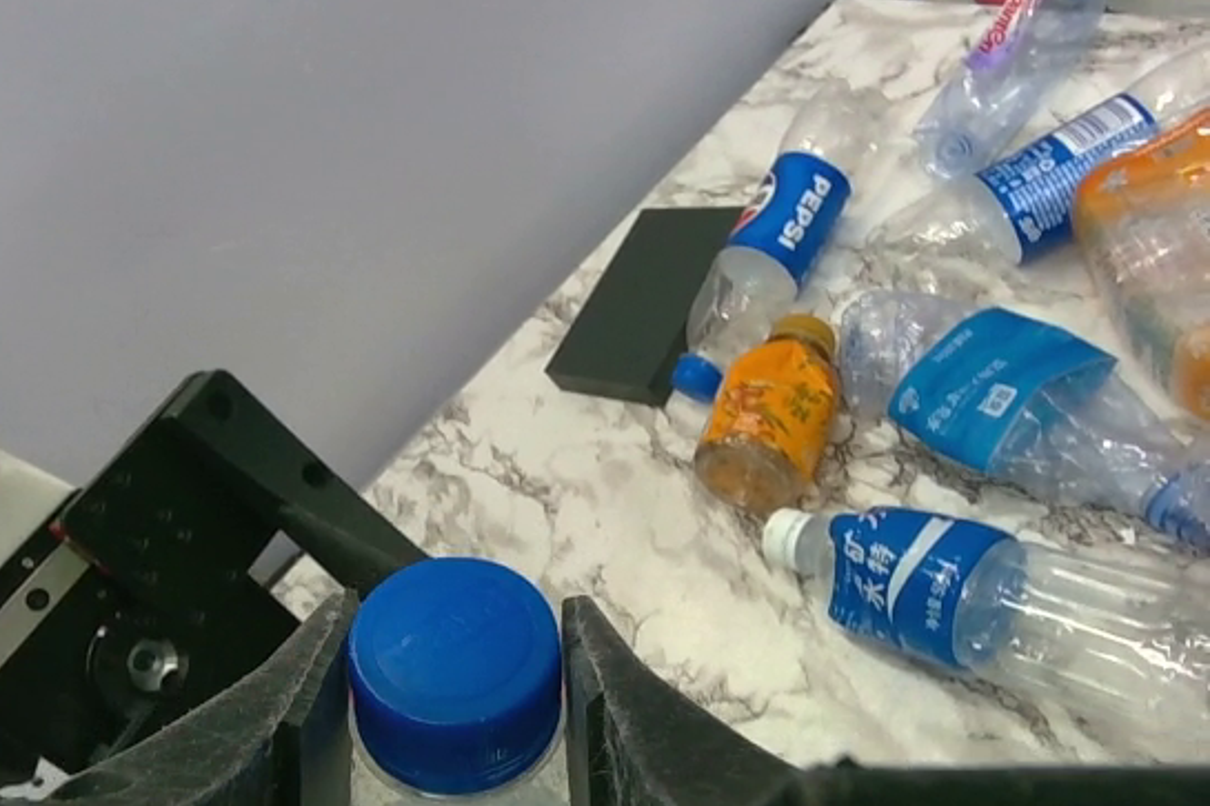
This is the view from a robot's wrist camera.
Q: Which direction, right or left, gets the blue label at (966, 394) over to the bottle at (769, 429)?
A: left
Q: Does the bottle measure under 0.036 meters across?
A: No.
